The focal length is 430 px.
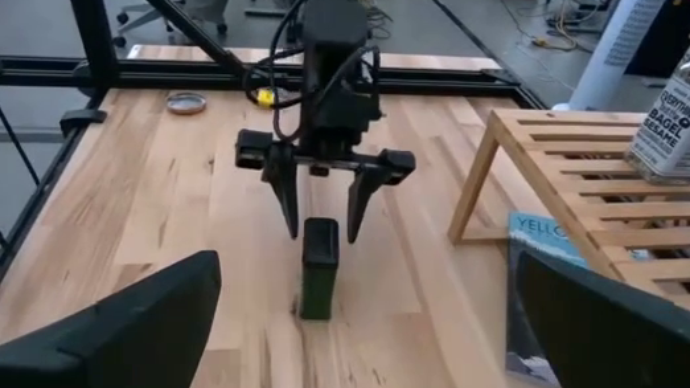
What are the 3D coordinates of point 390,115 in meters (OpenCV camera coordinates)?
(0.076, -0.131, 0.727)

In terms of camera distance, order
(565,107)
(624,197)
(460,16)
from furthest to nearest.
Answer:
1. (460,16)
2. (565,107)
3. (624,197)

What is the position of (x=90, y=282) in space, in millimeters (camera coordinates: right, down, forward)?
(-249, 87, 411)

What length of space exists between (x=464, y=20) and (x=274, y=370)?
3579mm

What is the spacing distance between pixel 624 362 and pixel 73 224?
1.717ft

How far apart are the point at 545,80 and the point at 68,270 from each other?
292.1 centimetres

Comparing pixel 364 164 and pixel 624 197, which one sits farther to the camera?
pixel 364 164

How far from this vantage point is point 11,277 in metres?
0.404

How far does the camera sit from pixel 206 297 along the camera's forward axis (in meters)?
0.096

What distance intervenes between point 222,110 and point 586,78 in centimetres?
216.1

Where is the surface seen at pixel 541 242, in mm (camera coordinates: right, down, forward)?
(226, 57, 502)

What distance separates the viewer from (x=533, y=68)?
2.879 metres

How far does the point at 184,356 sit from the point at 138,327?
2.0 centimetres

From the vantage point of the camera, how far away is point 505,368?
390mm

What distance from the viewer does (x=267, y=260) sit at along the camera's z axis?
45.9cm

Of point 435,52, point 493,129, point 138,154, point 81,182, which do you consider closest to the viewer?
point 493,129

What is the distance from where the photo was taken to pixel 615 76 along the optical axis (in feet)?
7.066

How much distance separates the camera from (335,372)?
1.219ft

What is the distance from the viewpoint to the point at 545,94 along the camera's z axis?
2591 mm

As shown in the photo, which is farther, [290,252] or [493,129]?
[290,252]

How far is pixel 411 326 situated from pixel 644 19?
221.1 cm

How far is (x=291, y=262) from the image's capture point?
0.460 m
